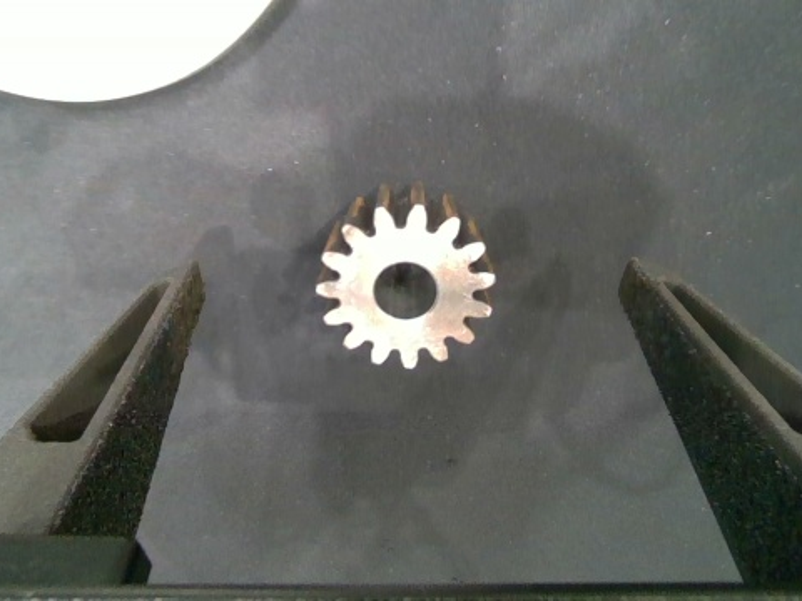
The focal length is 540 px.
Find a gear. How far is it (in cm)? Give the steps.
Pixel: (385, 247)
Edge pixels: (348, 214), (459, 341)
Size in pixels = √((459 - 348)² + (341 - 214)²) = 169 px
Actual size ≈ 4.1 cm
Distance from the camera = focal length · actual size / size in pixels = 540 · 4.1 / 169 = 13.1 cm
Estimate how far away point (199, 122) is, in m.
0.139
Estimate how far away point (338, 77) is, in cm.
13.2
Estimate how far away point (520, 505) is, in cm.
18.7
